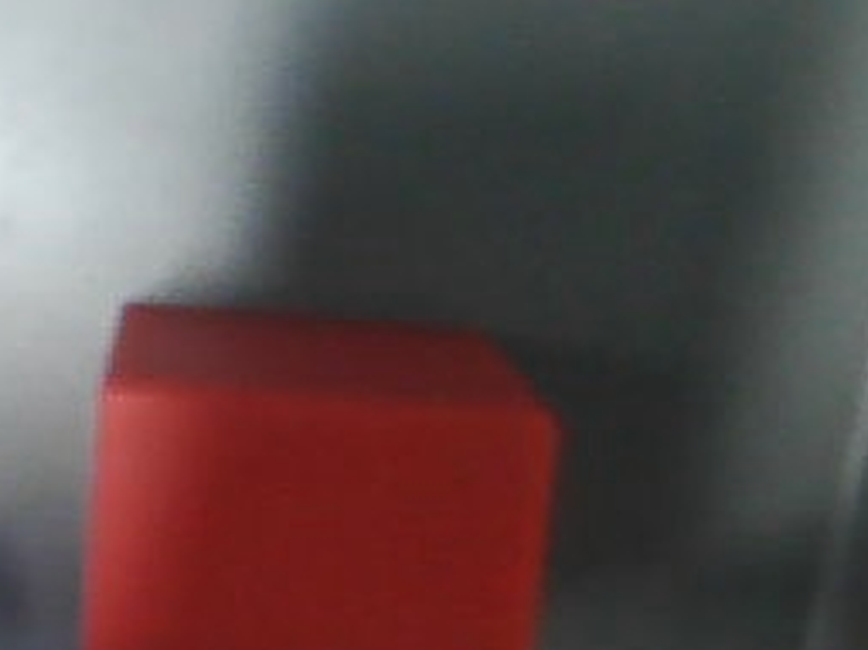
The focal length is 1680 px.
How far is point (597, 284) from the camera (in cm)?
16.6
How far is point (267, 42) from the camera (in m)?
0.160
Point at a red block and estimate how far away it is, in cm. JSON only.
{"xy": [325, 495], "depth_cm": 13.2}
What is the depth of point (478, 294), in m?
0.165
